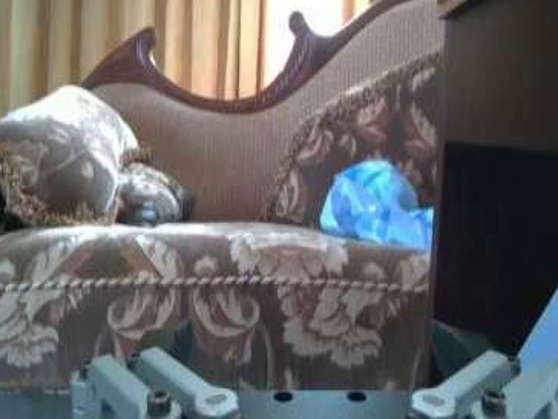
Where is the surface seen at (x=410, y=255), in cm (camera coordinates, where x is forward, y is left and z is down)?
(104.3, -27.3, 7.1)

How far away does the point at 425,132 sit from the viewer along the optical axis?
63.38 inches

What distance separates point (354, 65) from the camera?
6.223 ft

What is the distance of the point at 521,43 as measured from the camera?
0.447 metres

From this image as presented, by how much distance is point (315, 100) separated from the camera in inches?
73.88

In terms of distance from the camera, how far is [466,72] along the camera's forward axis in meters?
0.566

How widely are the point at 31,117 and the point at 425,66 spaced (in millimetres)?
1195

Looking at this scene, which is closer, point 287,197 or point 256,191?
point 287,197

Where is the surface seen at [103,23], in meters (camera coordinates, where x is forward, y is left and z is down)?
(2.485, 0.887, -0.705)

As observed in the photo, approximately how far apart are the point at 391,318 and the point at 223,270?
0.329 m

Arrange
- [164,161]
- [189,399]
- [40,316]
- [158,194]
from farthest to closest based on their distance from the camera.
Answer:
[164,161]
[158,194]
[40,316]
[189,399]

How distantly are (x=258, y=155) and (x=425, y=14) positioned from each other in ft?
2.546

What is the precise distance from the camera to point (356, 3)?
7.912 feet

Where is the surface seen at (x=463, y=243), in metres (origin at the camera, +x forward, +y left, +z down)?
(0.570, -0.211, 0.028)

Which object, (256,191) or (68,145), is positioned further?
(256,191)

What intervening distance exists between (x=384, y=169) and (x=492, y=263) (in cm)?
95.4

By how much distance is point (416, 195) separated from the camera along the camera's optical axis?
1554 millimetres

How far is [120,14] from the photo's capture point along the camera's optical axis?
247.9cm

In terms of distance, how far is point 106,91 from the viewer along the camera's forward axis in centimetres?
185.9

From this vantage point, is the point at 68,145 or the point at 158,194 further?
the point at 158,194

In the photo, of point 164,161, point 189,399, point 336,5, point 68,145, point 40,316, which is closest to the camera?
point 189,399

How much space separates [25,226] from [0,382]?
0.253m

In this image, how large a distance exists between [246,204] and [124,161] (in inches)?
17.05
